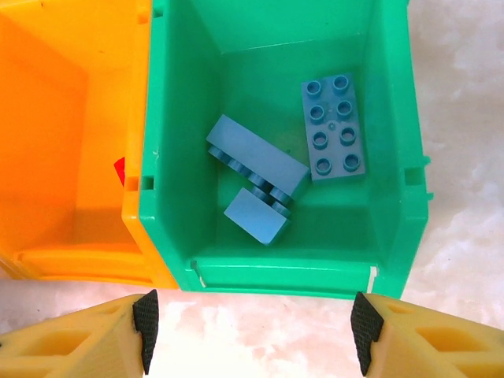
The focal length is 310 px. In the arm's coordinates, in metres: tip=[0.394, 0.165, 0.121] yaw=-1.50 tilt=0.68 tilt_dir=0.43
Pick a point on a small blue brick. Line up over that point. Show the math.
Small blue brick: at (253, 214)
Going straight down, the gripper lands at: (291, 283)
Gap right in the picture ≈ -0.020 m
Gap up in the picture ≈ 0.038 m
Picture right, in the arm's axes = (cos(yaw), sin(yaw)) = (cos(-1.50), sin(-1.50)) = (0.071, -0.997)
Picture up, in the arm's axes = (-sin(yaw), cos(yaw)) = (0.997, 0.071)
Move = gap right × picture right + gap up × picture up = -0.020 × (0.071, -0.997) + 0.038 × (0.997, 0.071) = (0.036, 0.023) m
Target = tip + move = (0.394, 0.165) + (0.036, 0.023) = (0.430, 0.188) m
Distance to move = √(0.036² + 0.023²) = 0.043 m
Already lined up (within 0.02 m)? 0.043 ≥ 0.02, so no
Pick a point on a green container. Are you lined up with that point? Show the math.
Green container: at (237, 58)
Going straight down, the gripper lands at: (291, 283)
Gap right in the picture ≈ -0.039 m
Gap up in the picture ≈ 0.155 m
Picture right, in the arm's axes = (cos(yaw), sin(yaw)) = (cos(-1.50), sin(-1.50)) = (0.071, -0.997)
Picture up, in the arm's axes = (-sin(yaw), cos(yaw)) = (0.997, 0.071)
Move = gap right × picture right + gap up × picture up = -0.039 × (0.071, -0.997) + 0.155 × (0.997, 0.071) = (0.152, 0.050) m
Target = tip + move = (0.394, 0.165) + (0.152, 0.050) = (0.546, 0.215) m
Distance to move = √(0.152² + 0.050²) = 0.160 m
Lined up (within 0.02 m)? 0.160 ≥ 0.02, so no
